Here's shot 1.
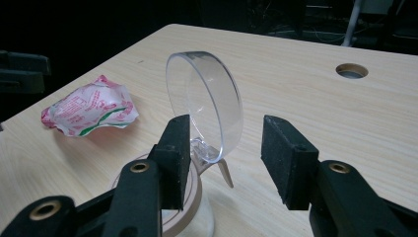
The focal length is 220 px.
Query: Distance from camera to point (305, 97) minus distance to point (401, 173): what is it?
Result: ~0.112 metres.
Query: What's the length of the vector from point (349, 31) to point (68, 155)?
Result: ~1.699 metres.
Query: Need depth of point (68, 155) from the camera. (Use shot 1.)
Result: ~0.347 metres.
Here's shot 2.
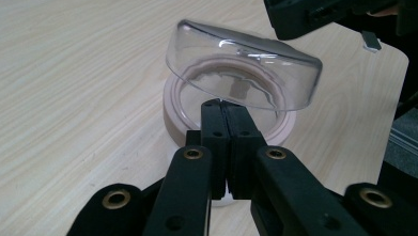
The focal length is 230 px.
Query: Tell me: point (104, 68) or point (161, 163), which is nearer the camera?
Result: Point (161, 163).
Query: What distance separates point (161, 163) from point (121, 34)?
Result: ~0.201 metres.
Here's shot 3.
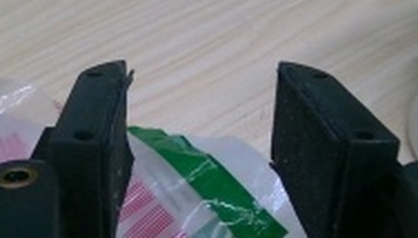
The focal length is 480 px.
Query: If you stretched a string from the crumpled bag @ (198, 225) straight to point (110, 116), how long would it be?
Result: ~0.062 metres.
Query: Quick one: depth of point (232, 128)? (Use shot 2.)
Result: ~0.087 metres.
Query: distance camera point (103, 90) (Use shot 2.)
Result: ~0.251 metres.
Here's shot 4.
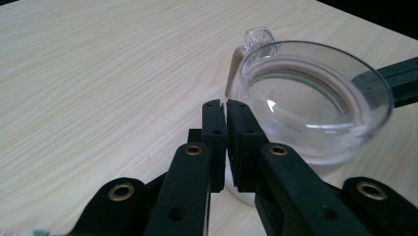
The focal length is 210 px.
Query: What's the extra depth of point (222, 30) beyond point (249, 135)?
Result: ~0.245 metres.
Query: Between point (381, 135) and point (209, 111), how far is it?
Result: ~0.222 metres.
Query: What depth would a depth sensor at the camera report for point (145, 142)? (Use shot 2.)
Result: ~0.218 metres.
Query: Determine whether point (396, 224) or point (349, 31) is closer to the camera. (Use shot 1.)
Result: Point (396, 224).
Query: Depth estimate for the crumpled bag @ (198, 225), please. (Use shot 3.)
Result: ~0.138 metres.
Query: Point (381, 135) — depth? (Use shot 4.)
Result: ~0.224 metres.
